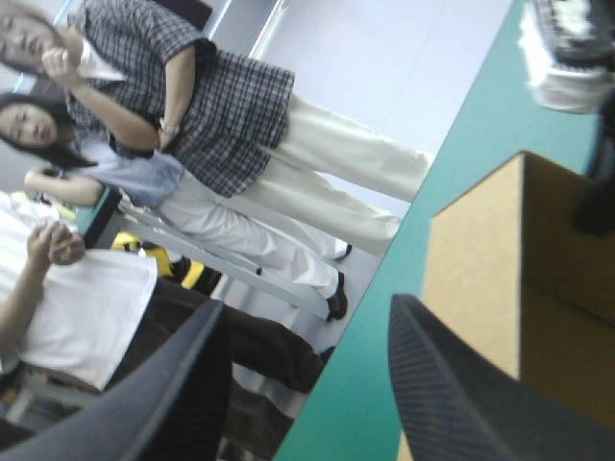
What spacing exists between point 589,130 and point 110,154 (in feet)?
4.838

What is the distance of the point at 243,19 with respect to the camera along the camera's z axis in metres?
3.903

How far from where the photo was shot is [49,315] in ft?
3.947

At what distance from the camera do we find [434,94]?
2.120 m

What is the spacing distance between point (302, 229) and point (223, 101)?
0.683m

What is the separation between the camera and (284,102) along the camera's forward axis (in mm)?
1324

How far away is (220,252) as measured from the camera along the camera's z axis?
6.124ft

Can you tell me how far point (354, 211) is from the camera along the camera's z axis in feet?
5.024

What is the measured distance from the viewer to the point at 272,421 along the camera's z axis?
1416 millimetres

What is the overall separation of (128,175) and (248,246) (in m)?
0.492

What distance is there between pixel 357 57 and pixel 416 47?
57.9 centimetres

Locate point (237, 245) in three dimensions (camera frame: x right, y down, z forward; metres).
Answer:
(-0.248, 0.145, 1.782)

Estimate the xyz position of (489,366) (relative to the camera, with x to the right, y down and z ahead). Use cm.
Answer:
(3.2, 2.8, 8.3)

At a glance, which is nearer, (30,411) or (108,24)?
(108,24)

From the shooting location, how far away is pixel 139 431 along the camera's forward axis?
66mm

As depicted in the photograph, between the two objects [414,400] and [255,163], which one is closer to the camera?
[414,400]

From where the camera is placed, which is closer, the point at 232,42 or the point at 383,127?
the point at 383,127
